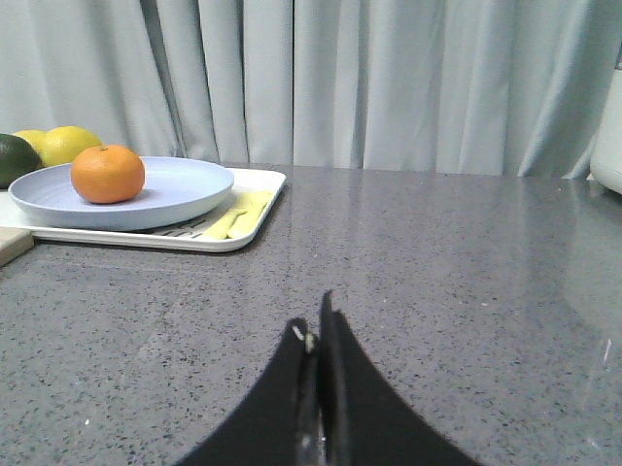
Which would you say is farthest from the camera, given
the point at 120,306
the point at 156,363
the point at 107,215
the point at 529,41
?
the point at 529,41

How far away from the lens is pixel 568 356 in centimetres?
30.1

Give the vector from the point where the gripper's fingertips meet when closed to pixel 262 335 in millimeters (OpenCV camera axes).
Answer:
(-32, 42, 195)

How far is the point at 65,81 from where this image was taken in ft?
2.48

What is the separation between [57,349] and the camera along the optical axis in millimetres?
294

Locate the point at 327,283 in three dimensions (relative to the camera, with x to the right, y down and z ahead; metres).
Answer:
(0.015, 0.050, 0.383)

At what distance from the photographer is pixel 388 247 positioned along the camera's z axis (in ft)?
1.51

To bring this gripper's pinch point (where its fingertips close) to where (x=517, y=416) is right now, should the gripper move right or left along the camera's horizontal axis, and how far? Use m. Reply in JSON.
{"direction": "right", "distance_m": 0.106}

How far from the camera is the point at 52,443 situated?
0.742 feet

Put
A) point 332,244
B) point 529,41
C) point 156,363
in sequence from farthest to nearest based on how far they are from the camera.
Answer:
point 529,41 > point 332,244 > point 156,363

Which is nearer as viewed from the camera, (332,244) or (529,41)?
(332,244)

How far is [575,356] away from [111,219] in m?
0.38

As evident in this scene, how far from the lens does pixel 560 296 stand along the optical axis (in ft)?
1.24

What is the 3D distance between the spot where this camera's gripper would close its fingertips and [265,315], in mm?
223

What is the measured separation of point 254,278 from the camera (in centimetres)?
38.9

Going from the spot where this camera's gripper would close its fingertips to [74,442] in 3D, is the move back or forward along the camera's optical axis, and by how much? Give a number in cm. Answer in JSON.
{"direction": "forward", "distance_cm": 11.0}

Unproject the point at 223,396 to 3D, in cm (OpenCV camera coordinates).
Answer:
(-4.6, 9.4, 25.8)

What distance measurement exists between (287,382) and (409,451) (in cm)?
2.6

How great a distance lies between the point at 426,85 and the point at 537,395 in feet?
1.77

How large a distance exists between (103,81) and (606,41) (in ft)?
2.41

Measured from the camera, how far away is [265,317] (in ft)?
1.09

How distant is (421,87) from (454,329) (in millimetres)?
479

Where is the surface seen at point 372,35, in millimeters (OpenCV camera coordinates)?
(93, -267, 689)

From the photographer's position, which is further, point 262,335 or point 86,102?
point 86,102

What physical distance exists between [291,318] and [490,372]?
130 millimetres

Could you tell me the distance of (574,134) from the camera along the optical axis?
73.1 centimetres

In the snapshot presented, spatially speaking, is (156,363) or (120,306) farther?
(120,306)
